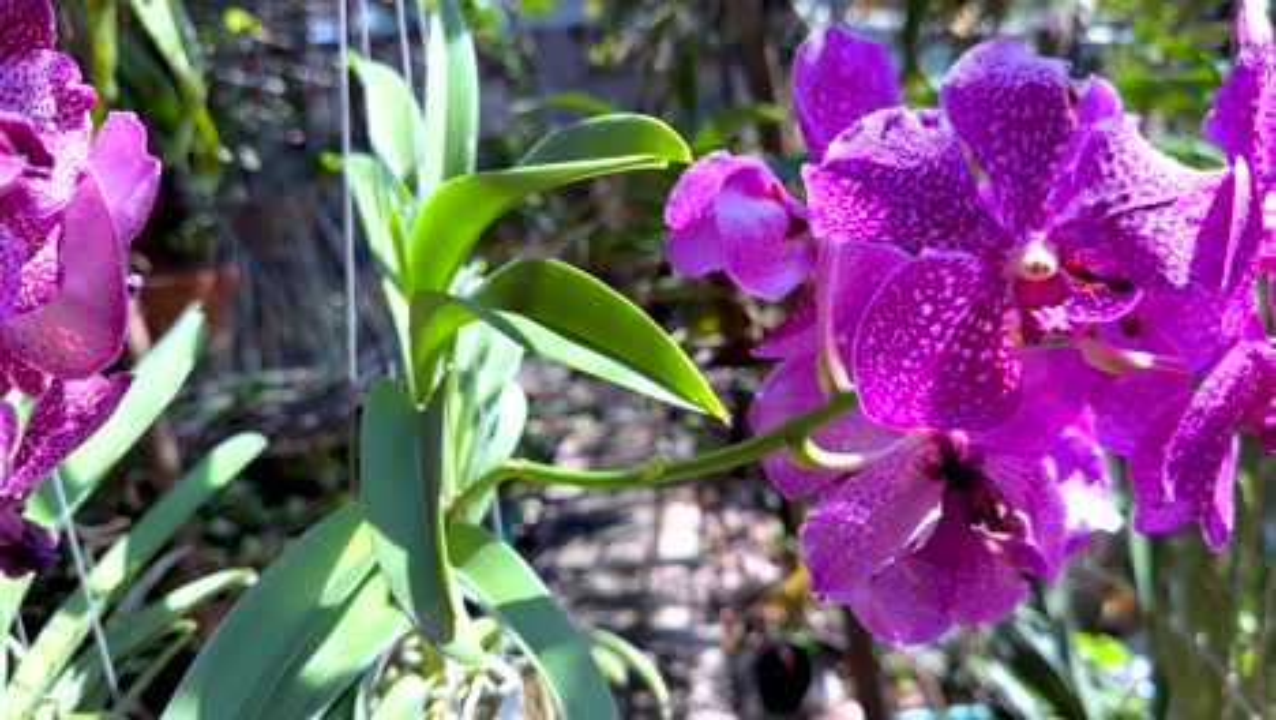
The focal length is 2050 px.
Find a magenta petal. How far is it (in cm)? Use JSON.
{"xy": [1012, 124], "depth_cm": 43.7}
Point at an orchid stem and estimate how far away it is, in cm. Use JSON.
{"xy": [658, 462], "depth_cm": 47.7}
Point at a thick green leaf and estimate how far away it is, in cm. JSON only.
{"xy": [568, 331], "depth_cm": 47.1}
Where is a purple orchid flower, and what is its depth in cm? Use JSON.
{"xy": [1001, 227], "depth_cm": 43.5}
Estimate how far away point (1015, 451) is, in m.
0.460
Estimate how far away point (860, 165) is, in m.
0.422
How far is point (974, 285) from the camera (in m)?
0.425
